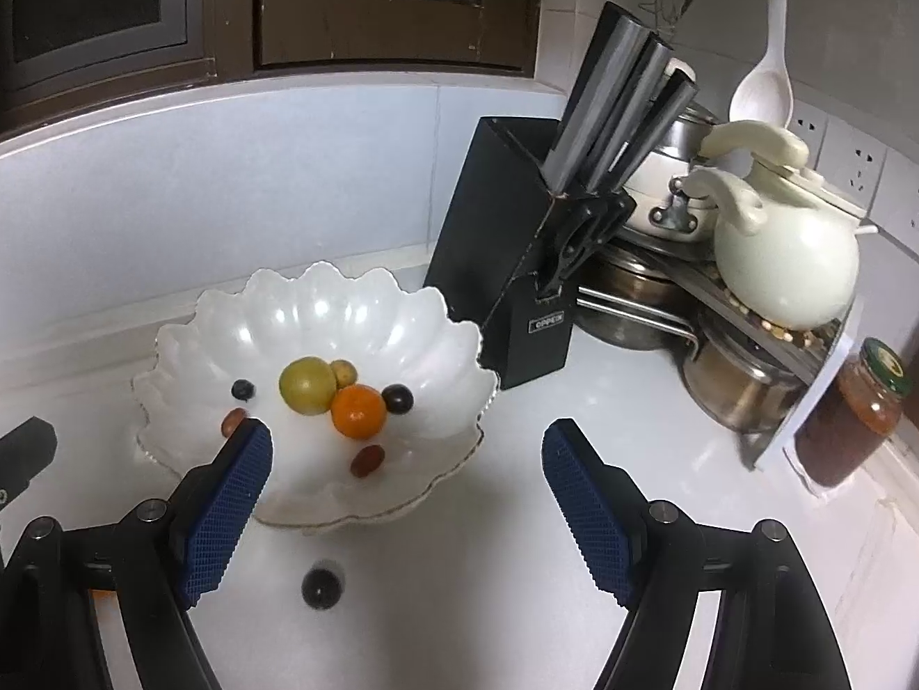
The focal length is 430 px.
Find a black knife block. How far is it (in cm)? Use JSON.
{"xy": [503, 228], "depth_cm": 33.1}
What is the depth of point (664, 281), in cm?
38.9
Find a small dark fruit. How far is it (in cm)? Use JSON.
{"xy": [398, 397], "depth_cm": 34.5}
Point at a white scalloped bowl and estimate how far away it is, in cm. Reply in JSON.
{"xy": [398, 338], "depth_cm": 41.1}
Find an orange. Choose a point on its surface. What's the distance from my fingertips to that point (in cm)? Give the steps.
Where the fingertips would meet: pixel (410, 421), depth ~ 12.9 cm
Orange: pixel (356, 407), depth ~ 32.2 cm
Ahead = object depth - fingertip depth = 32.2 - 12.9 = 19.3 cm
Right of the fingertips ~ -4.0 cm
Down from the fingertips ~ 4.4 cm
Distance = sqrt(ahead**2 + right**2 + down**2) = sqrt(19.3**2 + (-4.0)**2 + 4.4**2) = 20.2 cm
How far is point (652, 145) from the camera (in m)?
0.254
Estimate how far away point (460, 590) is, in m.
0.239
